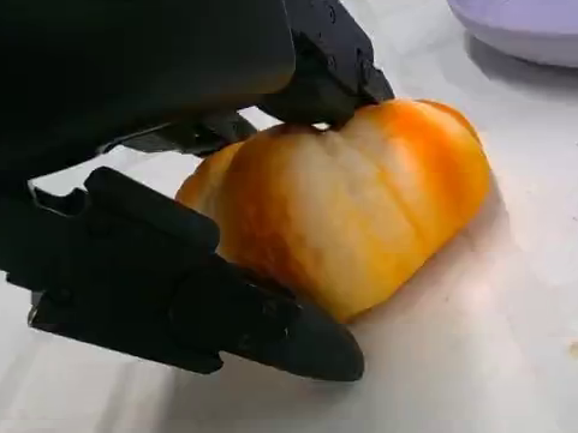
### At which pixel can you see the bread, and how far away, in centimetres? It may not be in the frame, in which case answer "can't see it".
(357, 203), 13 cm

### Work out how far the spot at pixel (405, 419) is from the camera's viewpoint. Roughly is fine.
12 cm

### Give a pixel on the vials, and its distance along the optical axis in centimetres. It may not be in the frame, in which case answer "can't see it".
can't see it

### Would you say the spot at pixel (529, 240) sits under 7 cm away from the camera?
No

